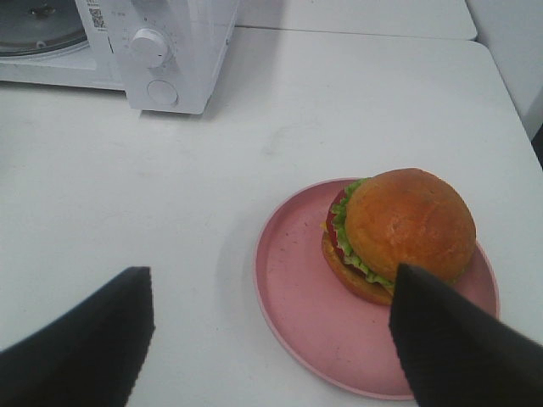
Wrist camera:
Is point (280, 207) further away from the camera than point (431, 219)?
1. Yes
2. No
=> 1
Can you measure the pink plate at (293, 280) to point (72, 88)?
1. 1536 millimeters
2. 213 millimeters
3. 412 millimeters
4. 795 millimeters
=> 3
Estimate how far from the lens the pink plate at (293, 280) is.
1. 384 millimeters
2. 208 millimeters
=> 1
What depth would a depth sensor at the camera report for point (405, 77)?
1. 968 millimeters
2. 2429 millimeters
3. 611 millimeters
4. 1533 millimeters
=> 3
Please tell me the depth of the burger at (399, 231) as seen from the camera.
1. 575 millimeters
2. 316 millimeters
=> 2
Compare the depth of point (355, 110) and point (299, 271). Which is farther?
1. point (299, 271)
2. point (355, 110)
=> 2
